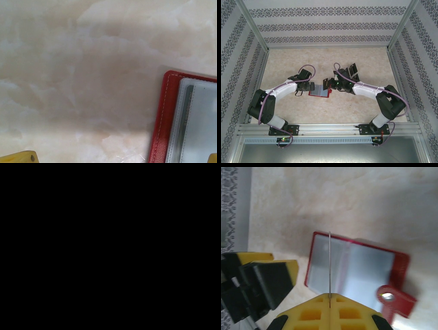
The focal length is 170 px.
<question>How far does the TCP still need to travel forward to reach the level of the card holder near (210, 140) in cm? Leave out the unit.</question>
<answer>4.1</answer>
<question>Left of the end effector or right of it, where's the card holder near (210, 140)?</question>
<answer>right</answer>
